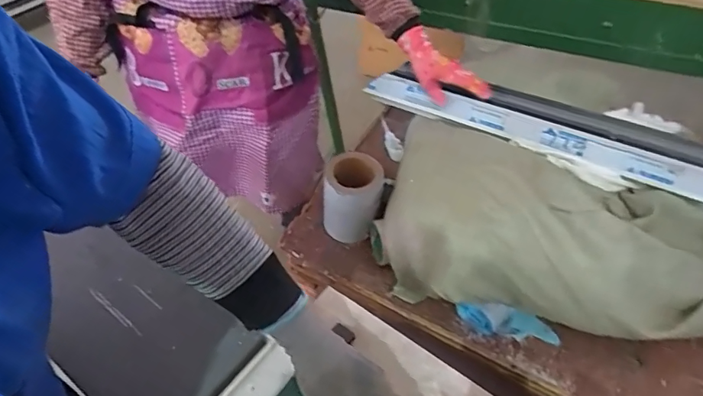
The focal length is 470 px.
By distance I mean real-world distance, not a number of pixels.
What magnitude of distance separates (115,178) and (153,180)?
0.147ft

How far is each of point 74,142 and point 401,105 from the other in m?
0.742

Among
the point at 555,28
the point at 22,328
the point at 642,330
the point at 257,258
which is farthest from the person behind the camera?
the point at 555,28

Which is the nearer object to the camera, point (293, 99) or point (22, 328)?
point (22, 328)

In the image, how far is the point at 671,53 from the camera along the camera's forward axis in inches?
39.50

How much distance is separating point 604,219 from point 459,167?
23.3 cm

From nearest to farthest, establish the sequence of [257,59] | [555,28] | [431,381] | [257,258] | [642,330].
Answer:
1. [257,258]
2. [431,381]
3. [642,330]
4. [257,59]
5. [555,28]

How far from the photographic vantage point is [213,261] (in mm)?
461

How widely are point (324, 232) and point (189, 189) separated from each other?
1.736 ft

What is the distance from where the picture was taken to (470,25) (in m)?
1.141

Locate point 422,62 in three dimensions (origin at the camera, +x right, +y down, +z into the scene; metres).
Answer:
(0.132, -0.254, 0.889)

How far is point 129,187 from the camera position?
1.294ft

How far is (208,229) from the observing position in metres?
0.451

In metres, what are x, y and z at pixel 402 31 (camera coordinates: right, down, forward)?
(0.097, -0.316, 0.902)

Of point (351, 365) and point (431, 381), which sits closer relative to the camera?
point (351, 365)

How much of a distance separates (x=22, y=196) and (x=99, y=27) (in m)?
0.647

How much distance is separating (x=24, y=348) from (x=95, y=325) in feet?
1.049

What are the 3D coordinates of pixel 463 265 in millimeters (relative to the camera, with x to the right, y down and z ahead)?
(177, 107, 751)

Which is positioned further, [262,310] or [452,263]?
[452,263]

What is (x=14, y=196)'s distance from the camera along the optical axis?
0.324 meters

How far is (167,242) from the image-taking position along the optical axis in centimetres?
45.6

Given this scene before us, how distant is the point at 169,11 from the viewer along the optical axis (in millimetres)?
787

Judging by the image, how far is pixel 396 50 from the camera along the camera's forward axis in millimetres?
2430
